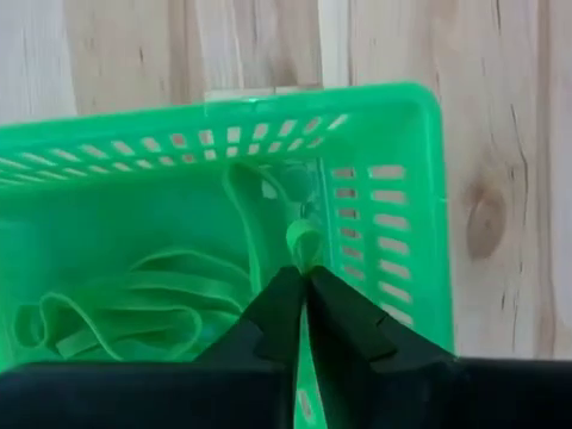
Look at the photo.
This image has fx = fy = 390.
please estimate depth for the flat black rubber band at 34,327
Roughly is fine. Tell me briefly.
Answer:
I don't see any flat black rubber band in this image.
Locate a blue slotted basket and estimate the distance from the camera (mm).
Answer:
I don't see the blue slotted basket anywhere in the frame.
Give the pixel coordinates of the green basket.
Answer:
387,131
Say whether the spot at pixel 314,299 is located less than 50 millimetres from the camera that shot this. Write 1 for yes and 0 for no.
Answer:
0
